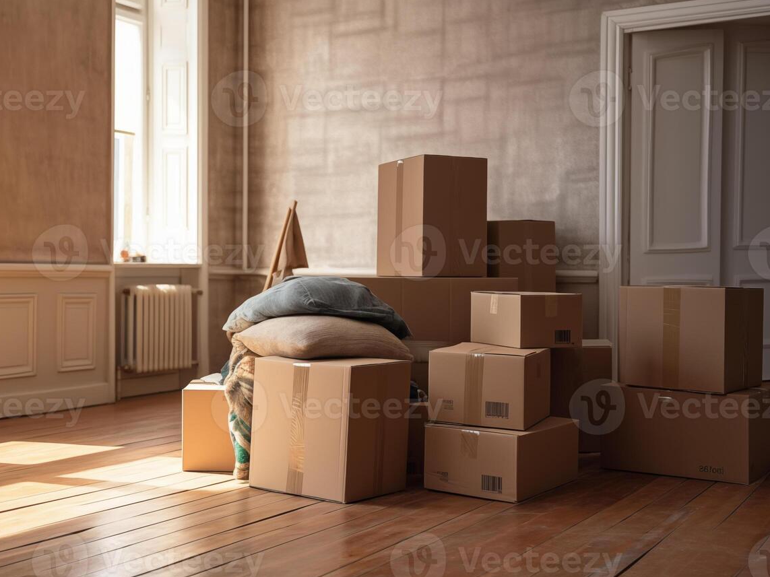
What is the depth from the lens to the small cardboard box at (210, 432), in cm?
342.4
